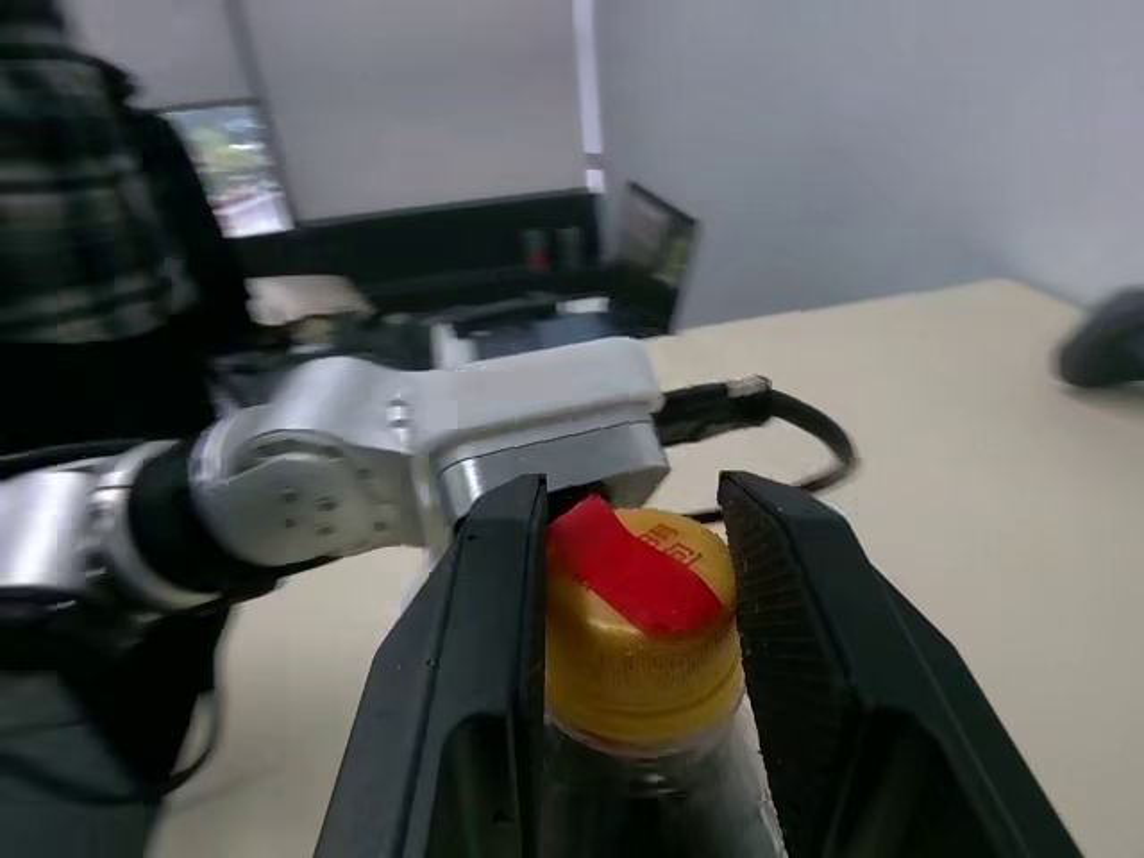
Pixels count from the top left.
The plaid shirt at (90,267) is the target. Does the red strip label at (649,588) need to go farther from the camera or closer to it to reach it? Answer with one word.
farther
Would a person carrying the plaid shirt at (90,267) over to the bottle at (672,737) have to move it toward the right or the left side of the photo?
right
Relative to where the plaid shirt at (90,267) is in the frame, is the red strip label at (649,588) up or down?
down
Moving the plaid shirt at (90,267) toward the cap at (646,687): is that a move to the left or to the right in this view?
right
In image coordinates, is the plaid shirt at (90,267) located right or left of the red strip label at (649,588)?
left
